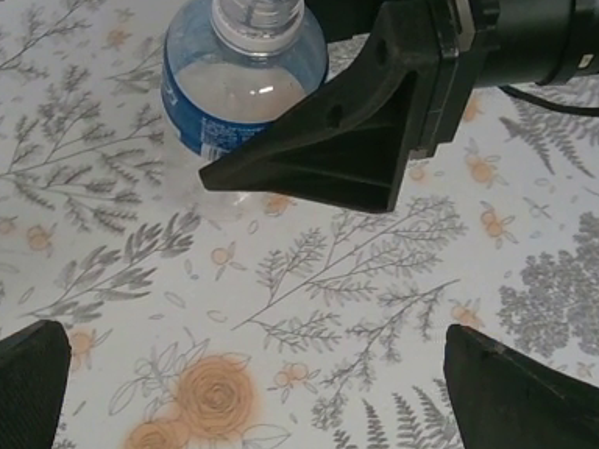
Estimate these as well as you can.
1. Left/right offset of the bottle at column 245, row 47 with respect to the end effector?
0.004 m to the left
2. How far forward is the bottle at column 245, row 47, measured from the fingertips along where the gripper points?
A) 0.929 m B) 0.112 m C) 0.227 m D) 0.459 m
B
